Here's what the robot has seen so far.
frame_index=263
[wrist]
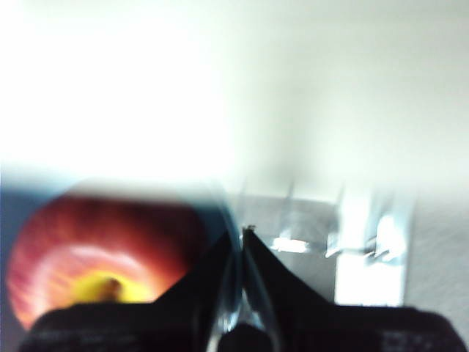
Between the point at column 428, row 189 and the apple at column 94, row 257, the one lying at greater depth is the point at column 428, row 189.
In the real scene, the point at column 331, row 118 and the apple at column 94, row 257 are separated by 17 cm, point to point.
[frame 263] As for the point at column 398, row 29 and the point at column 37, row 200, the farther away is the point at column 398, row 29.
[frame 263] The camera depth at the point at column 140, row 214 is 12 cm.
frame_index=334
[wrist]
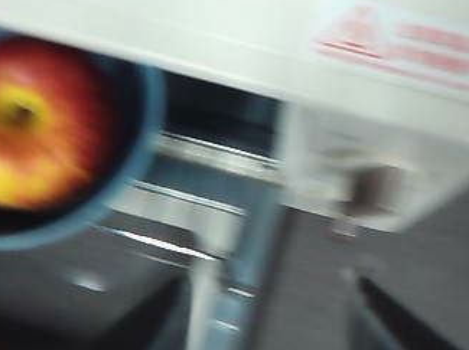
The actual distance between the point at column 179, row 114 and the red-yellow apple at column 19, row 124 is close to 13 cm.
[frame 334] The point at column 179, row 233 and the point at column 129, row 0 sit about 21 cm from each other.
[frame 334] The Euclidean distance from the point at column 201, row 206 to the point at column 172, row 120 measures 5 cm.
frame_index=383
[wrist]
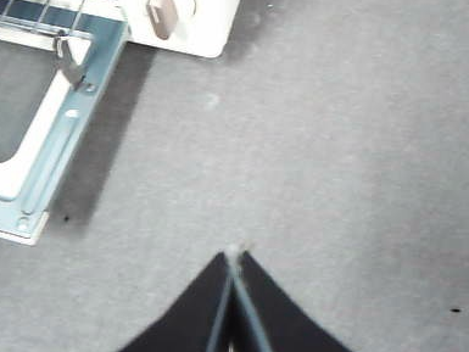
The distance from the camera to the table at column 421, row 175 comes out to 37 cm.
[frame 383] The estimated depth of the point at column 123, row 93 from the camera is 40 cm.
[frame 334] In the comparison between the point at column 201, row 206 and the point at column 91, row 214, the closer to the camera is the point at column 91, row 214.
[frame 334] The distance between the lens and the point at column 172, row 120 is 36 cm.
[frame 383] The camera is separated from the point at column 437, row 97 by 39 cm.
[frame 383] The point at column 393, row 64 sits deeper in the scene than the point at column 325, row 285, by 7 cm.
